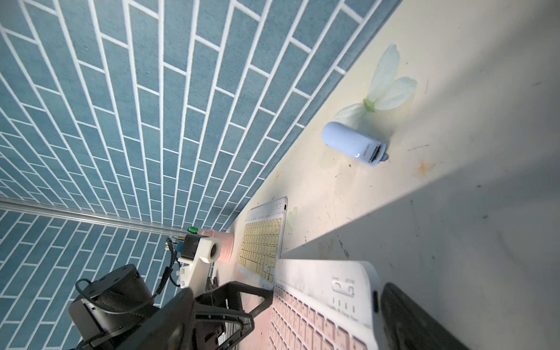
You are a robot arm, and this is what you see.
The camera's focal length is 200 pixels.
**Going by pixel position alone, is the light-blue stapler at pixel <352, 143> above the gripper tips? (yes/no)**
yes

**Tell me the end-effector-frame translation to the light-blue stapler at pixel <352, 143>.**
right 6.4 centimeters, up 3.4 centimeters, forward 11.8 centimeters

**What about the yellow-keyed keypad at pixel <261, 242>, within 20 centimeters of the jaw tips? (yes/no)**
no

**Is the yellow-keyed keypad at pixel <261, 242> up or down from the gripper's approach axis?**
down

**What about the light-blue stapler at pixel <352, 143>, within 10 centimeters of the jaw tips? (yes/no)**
no

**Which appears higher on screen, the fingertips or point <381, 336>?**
the fingertips

